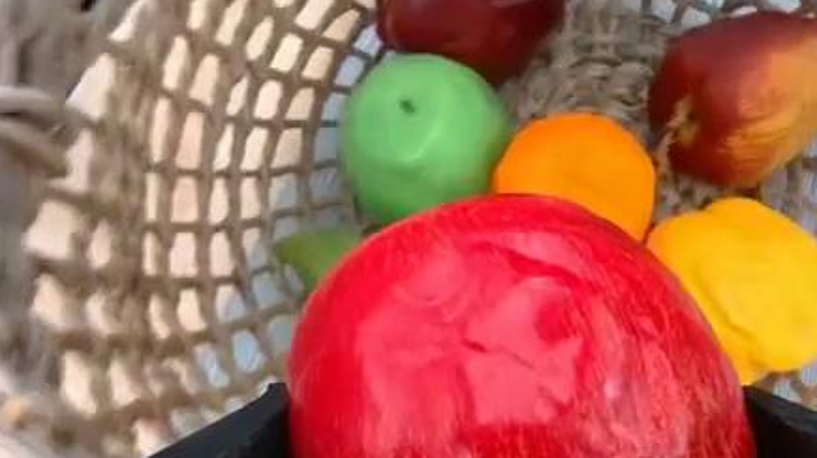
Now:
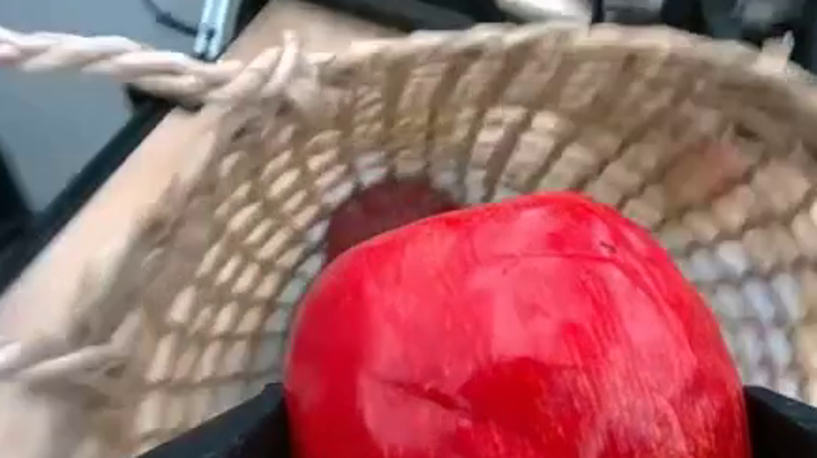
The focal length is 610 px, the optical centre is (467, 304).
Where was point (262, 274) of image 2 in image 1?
[306, 49]
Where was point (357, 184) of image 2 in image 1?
out of view
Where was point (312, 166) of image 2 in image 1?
out of view
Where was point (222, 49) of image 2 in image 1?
out of view
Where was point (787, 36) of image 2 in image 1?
out of view
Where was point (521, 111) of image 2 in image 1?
out of view
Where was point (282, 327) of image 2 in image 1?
[338, 114]
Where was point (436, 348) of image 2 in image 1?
moved
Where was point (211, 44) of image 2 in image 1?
out of view
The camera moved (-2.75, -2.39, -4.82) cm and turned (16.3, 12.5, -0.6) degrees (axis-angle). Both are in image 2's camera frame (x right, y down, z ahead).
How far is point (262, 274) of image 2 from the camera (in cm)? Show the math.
Same point in image 1: (306, 49)
Lens distortion: small
With the camera's turn undone = (306, 49) rotated by (-16.3, -12.5, 0.6) degrees = (173, 222)
Shift in x = 173 - 262 = -89 px
Pixels from centre = 173 - 467 = -294 px
Depth = (focal length * move right - pixels from centre * move ahead) / shift = (610 * (-2.75) - (-294) * (-4.82)) / (-89) = (-1677.5 - 1417.08) / (-89) = -3094.58 / (-89) = 34.8 cm
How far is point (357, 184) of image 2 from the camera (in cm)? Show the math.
Same point in image 1: out of view, so can't triangulate
Depth ~ 35.6 cm
